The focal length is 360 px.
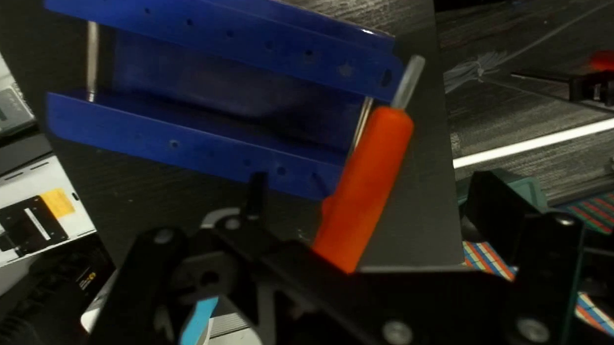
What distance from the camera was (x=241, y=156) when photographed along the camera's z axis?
28.0 centimetres

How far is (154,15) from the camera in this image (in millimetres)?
241

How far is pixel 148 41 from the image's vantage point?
0.976 ft

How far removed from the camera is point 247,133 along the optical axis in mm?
299

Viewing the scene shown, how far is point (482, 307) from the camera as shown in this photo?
8.1 cm

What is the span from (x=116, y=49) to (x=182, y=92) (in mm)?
61

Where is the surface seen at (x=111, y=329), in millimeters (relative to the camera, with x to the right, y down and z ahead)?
(-41, 33, 76)

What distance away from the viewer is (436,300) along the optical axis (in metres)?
0.084

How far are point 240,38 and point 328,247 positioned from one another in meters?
0.170

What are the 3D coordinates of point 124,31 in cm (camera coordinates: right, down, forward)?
(-14.8, -11.5, 29.6)

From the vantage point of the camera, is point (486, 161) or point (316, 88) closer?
point (316, 88)

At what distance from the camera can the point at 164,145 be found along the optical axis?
0.914 ft

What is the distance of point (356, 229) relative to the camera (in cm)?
14.0

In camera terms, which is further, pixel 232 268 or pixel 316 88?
pixel 316 88

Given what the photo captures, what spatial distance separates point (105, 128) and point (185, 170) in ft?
0.290

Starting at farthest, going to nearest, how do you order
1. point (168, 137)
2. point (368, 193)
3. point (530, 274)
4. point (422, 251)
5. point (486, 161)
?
point (486, 161) → point (422, 251) → point (168, 137) → point (368, 193) → point (530, 274)

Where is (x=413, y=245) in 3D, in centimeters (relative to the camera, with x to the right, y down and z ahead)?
(11.3, 7.7, 38.2)

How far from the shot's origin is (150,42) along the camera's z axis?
0.298 metres

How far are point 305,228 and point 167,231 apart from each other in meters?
0.272

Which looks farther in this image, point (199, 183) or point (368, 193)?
point (199, 183)

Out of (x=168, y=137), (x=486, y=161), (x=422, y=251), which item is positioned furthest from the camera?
(x=486, y=161)

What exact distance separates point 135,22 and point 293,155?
0.463 feet
